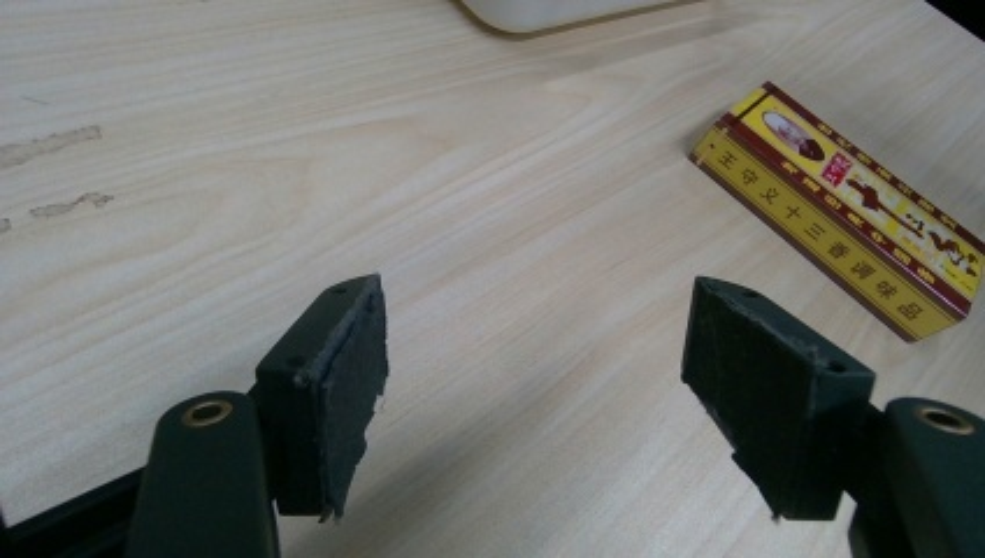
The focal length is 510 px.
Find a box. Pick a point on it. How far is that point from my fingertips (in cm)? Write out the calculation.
Where the fingertips would meet: pixel (535, 312), depth: about 11.4 cm
Box: pixel (876, 238), depth: about 19.9 cm
Ahead = object depth - fingertip depth = 19.9 - 11.4 = 8.5 cm
Right of the fingertips: about 14.4 cm
Down from the fingertips: about -2.4 cm
Distance = sqrt(ahead^2 + right^2 + down^2) = sqrt(8.5^2 + 14.4^2 + (-2.4)^2) = 16.9 cm
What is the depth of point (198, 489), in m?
0.05
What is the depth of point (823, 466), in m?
0.07
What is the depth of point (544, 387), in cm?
15.3
